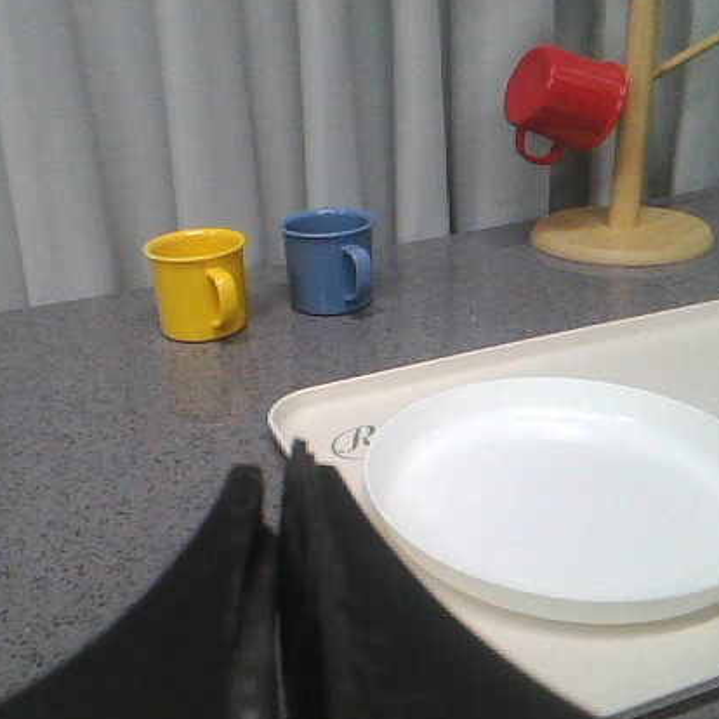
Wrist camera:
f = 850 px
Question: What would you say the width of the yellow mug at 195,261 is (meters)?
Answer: Approximately 0.066 m

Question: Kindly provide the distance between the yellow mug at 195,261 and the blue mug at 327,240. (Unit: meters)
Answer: Approximately 0.102 m

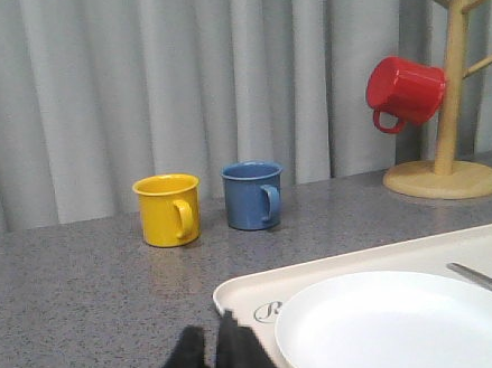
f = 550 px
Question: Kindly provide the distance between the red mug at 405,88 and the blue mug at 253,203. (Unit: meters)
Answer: Approximately 0.232 m

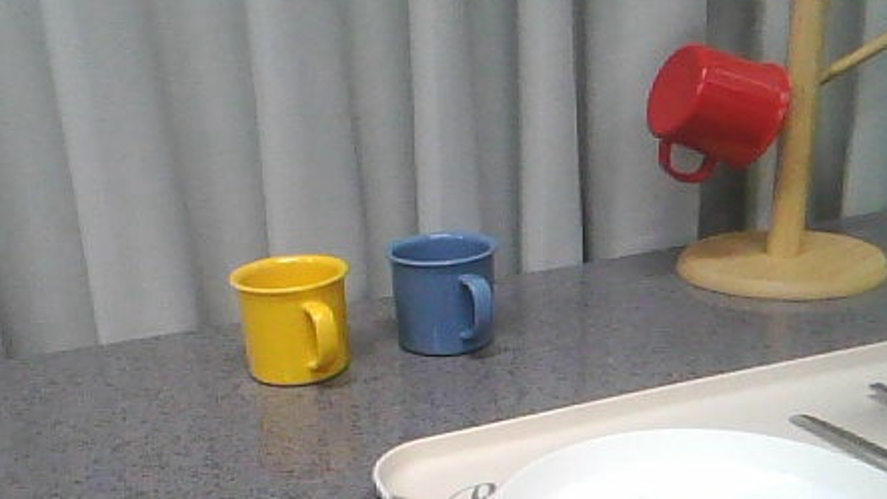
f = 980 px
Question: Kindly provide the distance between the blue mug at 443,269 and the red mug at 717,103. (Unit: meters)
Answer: Approximately 0.223 m

